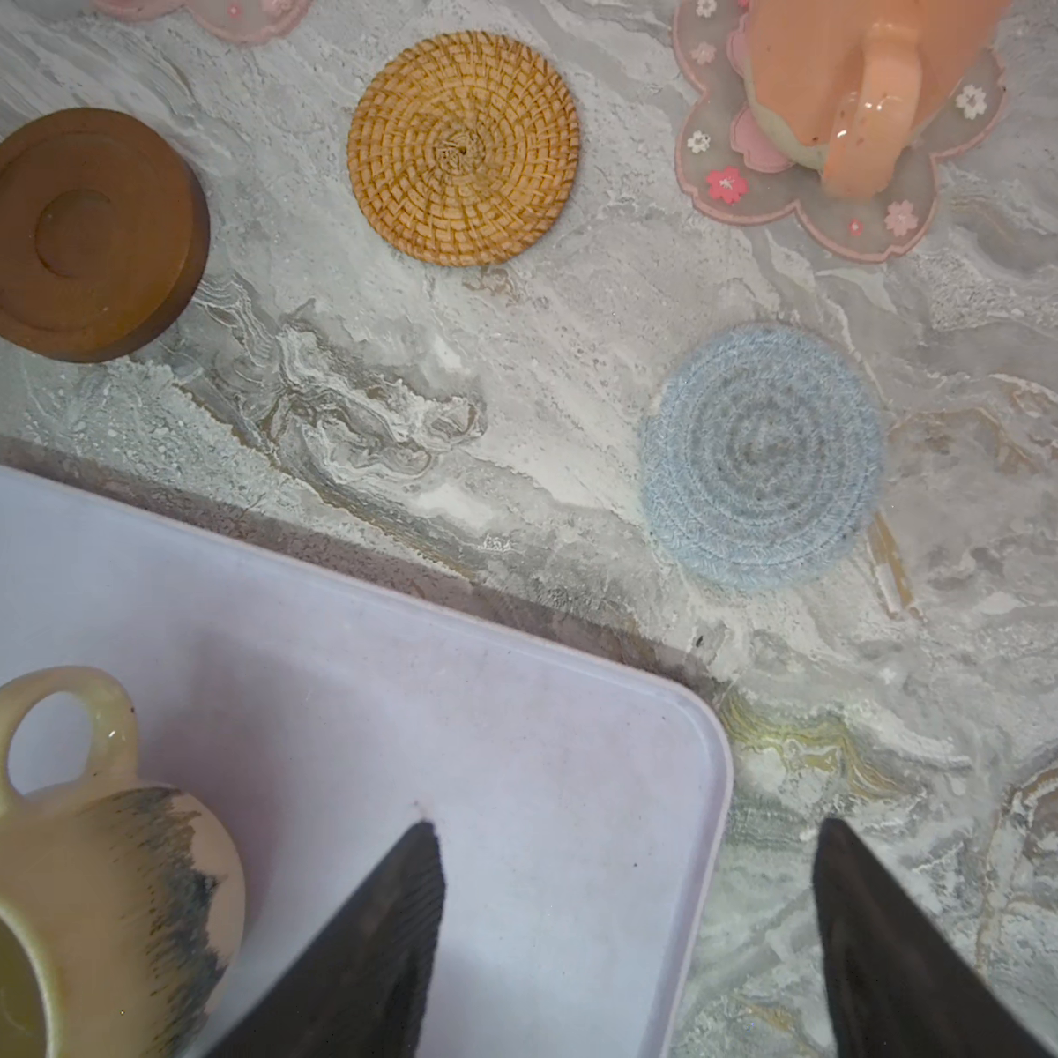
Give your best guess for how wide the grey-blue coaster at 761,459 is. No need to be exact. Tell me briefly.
The grey-blue coaster at 761,459: about 10 cm.

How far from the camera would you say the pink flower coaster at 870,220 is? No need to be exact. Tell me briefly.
Around 27 cm.

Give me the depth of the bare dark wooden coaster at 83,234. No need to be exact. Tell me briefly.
About 27 cm from the camera.

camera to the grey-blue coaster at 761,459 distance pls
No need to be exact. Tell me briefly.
Close to 26 cm.

